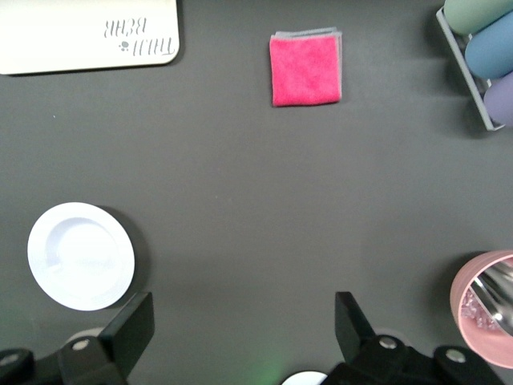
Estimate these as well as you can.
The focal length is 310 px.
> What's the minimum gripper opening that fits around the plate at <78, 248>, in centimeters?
The plate at <78, 248> is approximately 22.2 cm in width.
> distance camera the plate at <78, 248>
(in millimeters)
The plate at <78, 248> sits 629 mm from the camera.
